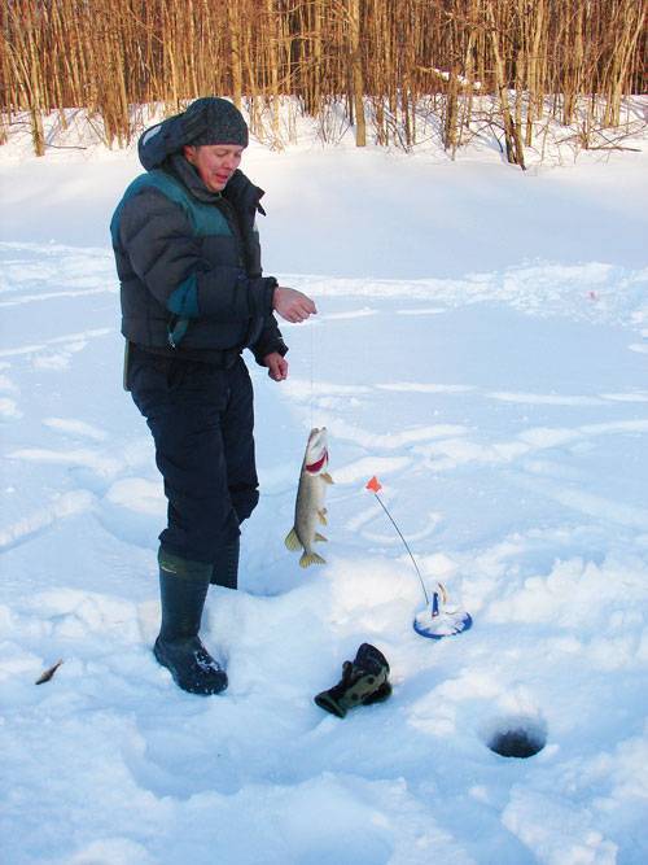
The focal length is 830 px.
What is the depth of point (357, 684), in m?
2.709
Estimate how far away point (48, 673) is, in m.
2.800
